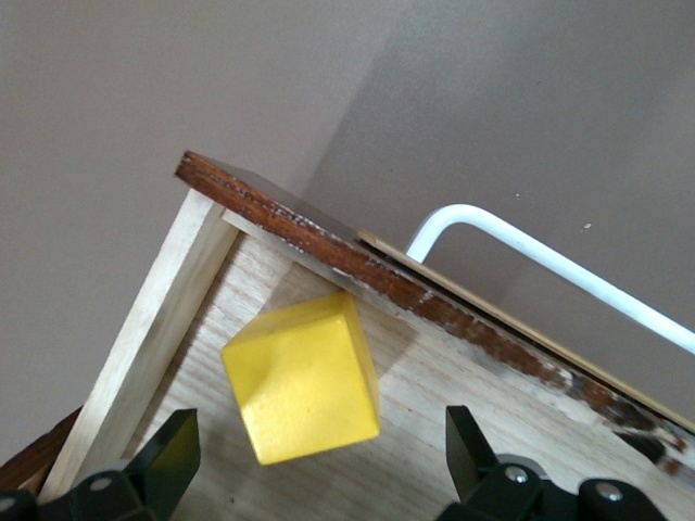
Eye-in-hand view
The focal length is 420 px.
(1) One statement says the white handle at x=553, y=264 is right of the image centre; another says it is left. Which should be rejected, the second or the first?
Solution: The second
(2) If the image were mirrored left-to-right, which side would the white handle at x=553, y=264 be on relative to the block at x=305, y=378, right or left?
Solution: Left
